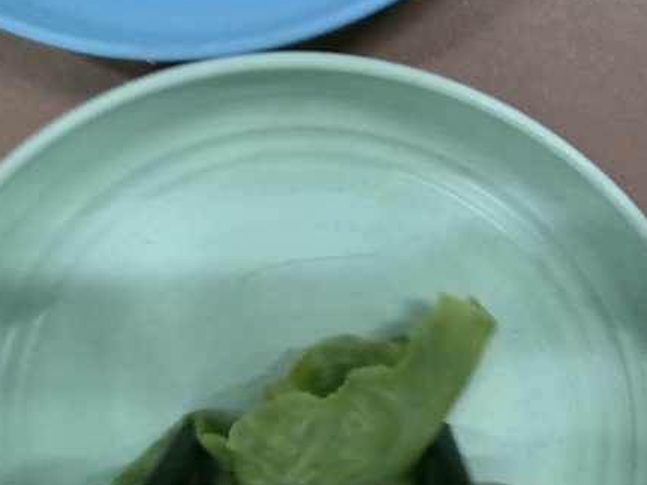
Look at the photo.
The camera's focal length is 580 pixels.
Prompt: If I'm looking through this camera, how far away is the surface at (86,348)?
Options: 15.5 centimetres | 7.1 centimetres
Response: 15.5 centimetres

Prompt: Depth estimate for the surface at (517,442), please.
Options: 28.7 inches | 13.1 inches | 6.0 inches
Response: 6.0 inches

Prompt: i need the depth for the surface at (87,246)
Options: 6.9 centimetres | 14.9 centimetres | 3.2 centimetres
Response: 14.9 centimetres

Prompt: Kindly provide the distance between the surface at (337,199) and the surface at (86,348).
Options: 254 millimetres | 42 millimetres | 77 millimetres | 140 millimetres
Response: 77 millimetres

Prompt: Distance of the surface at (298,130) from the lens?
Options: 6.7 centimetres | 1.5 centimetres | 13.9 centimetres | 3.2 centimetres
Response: 13.9 centimetres

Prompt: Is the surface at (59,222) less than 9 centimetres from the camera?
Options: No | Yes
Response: No

